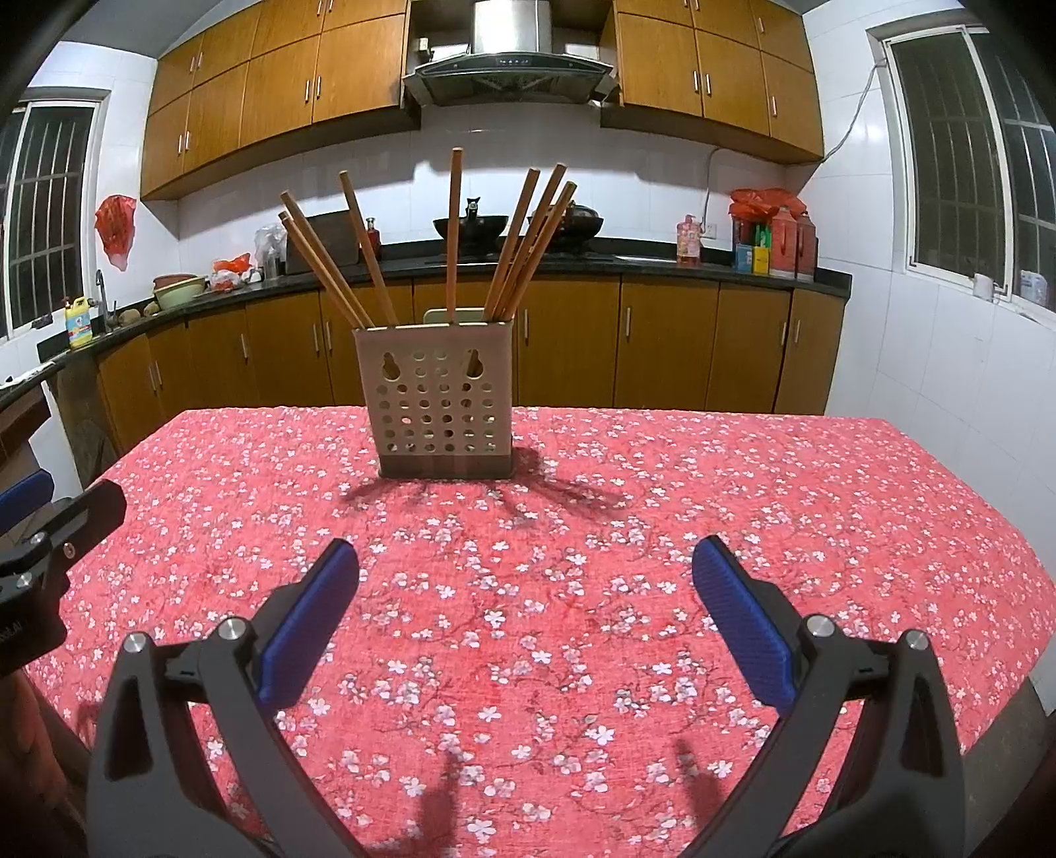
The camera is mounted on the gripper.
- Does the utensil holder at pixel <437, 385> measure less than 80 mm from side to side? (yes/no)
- No.
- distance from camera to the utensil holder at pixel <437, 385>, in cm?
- 33.0 cm.
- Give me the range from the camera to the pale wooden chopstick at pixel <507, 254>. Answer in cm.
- 26.1 cm.
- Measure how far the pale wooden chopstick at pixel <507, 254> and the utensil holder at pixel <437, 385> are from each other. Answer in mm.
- 125 mm.
